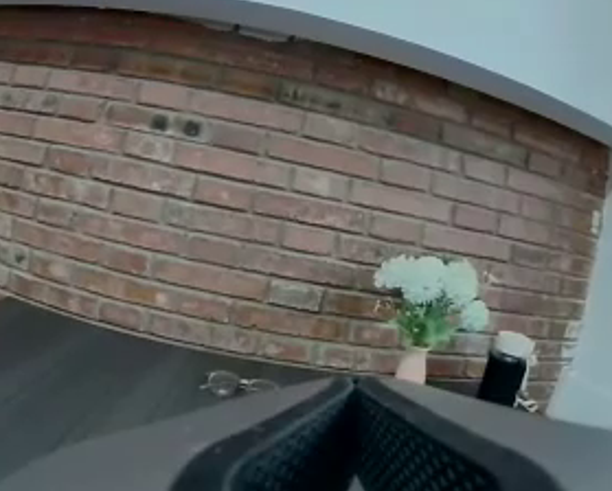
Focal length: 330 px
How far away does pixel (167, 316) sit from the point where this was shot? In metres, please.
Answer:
Roughly 0.669 m
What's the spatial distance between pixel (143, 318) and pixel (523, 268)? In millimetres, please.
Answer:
Roughly 860 mm
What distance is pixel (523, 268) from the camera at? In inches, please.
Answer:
Roughly 27.4 in
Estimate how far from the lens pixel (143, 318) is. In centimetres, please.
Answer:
Roughly 66.7 cm
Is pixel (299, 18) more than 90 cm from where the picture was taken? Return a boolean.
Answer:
False
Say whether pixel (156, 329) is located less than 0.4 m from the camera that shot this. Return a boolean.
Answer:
False
